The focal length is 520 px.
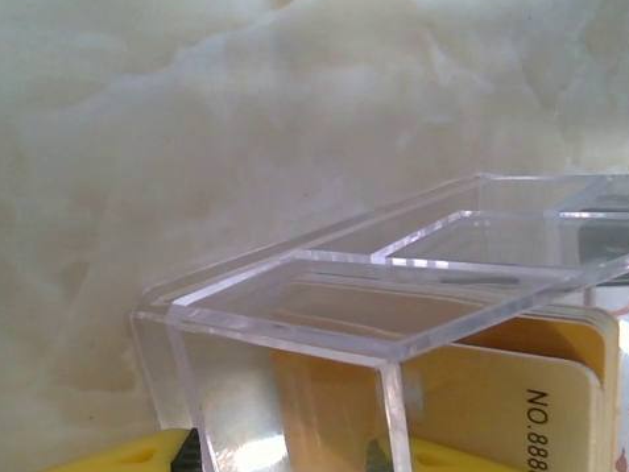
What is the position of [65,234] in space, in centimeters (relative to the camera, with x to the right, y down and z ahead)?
(-4.0, 0.0, 8.1)

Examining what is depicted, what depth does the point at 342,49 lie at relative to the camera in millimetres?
107

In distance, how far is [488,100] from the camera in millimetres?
136

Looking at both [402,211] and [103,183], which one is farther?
[402,211]

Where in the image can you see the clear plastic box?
(303,342)

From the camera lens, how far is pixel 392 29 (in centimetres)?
11.4

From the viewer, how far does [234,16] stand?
93 millimetres

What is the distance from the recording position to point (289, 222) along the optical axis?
10.5 cm

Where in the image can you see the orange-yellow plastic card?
[514, 408]

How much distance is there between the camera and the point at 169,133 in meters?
0.09

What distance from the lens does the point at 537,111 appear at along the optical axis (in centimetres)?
14.9

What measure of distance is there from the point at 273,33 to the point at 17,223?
5.6 cm

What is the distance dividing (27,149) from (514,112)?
4.68 inches

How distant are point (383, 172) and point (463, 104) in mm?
30

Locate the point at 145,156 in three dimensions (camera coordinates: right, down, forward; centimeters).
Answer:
(-2.8, -1.3, 8.7)

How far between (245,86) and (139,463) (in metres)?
0.07

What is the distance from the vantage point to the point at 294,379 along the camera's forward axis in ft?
0.34

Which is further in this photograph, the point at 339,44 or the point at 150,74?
the point at 339,44
